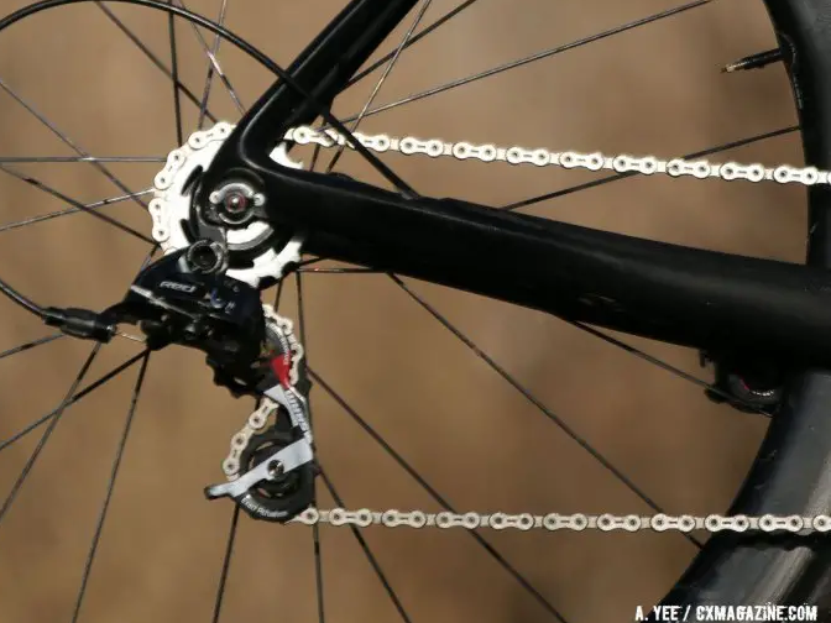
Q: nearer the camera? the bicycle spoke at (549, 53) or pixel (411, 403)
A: The bicycle spoke at (549, 53)
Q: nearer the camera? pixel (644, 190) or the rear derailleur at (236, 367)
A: The rear derailleur at (236, 367)
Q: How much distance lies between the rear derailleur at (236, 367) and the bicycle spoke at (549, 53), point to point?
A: 23.1 centimetres
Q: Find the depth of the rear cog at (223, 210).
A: 69.3 centimetres
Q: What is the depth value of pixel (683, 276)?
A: 67.9 centimetres
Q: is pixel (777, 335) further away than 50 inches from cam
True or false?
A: False
